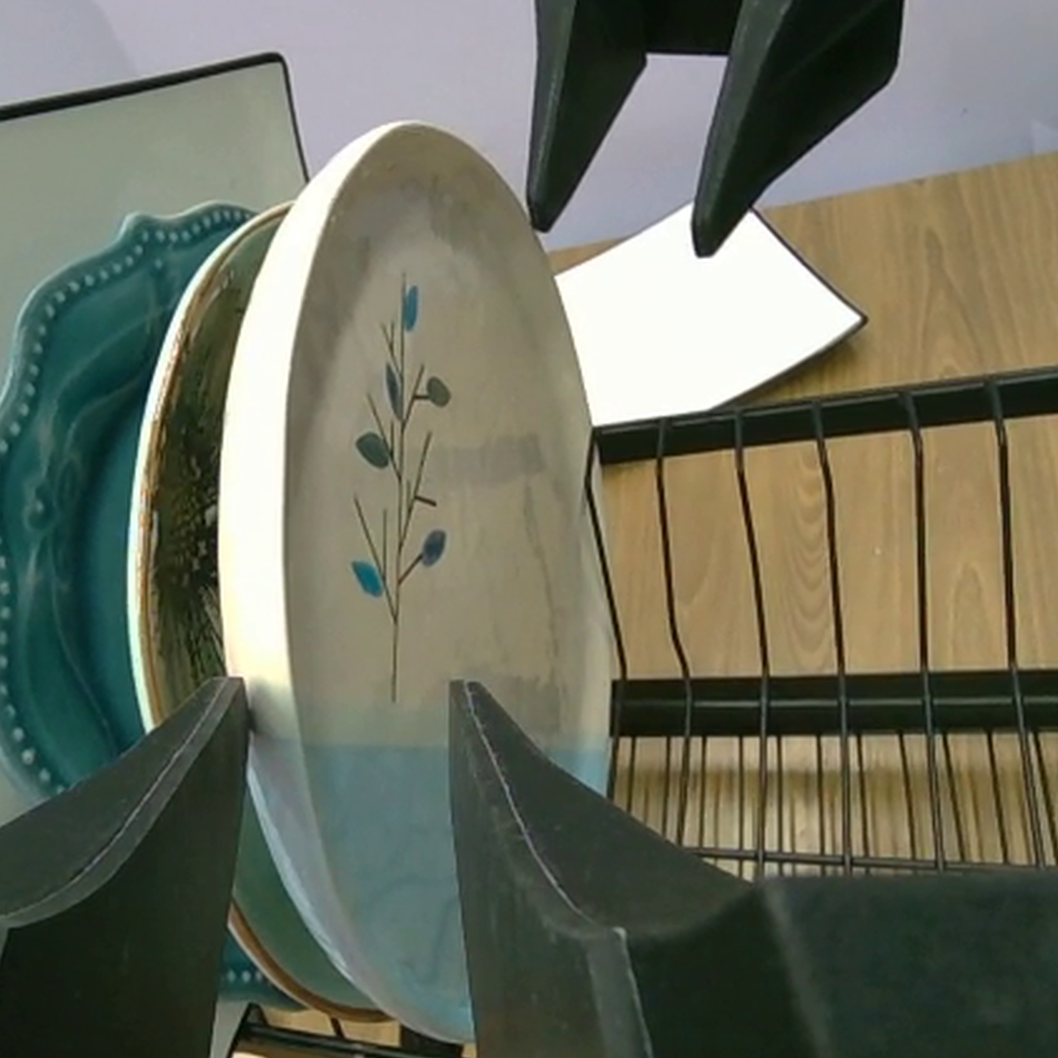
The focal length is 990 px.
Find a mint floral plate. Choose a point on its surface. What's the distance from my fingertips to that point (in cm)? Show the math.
Where the fingertips would meet: pixel (345, 703), depth ≈ 14.9 cm
Mint floral plate: pixel (407, 530), depth ≈ 21.6 cm
Forward = object depth - fingertip depth = 21.6 - 14.9 = 6.7 cm
Right of the fingertips ≈ 1.1 cm
Down from the fingertips ≈ -2.9 cm
Distance = √(forward² + right² + down²) = √(6.7² + 1.1² + (-2.9)²) = 7.4 cm
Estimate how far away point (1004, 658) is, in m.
0.473
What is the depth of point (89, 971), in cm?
6.9
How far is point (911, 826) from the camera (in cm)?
43.0
